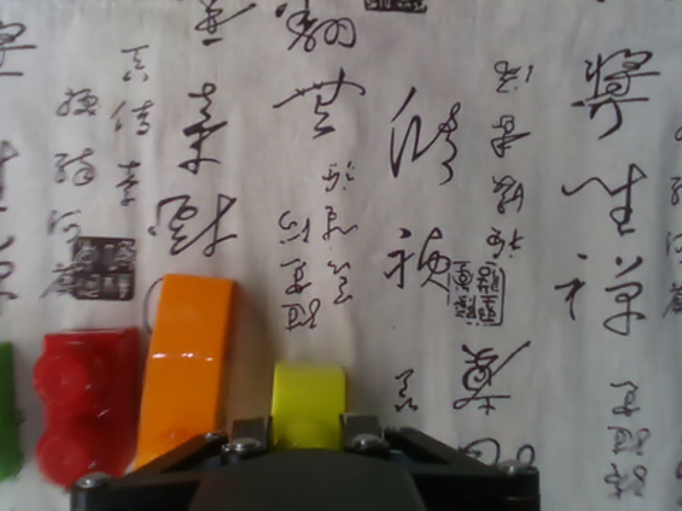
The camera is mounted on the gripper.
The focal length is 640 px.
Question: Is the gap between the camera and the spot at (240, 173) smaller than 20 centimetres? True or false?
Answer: false

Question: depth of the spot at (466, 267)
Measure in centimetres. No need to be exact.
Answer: It's about 32 centimetres away.

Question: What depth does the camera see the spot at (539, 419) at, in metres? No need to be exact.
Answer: Somewhere near 0.32 metres.

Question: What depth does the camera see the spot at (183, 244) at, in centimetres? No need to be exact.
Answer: The camera is 31 centimetres from the spot at (183, 244).

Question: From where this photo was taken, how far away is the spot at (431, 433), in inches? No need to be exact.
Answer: About 13 inches.

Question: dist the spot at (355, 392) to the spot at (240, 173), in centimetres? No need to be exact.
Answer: I'd say 12 centimetres.

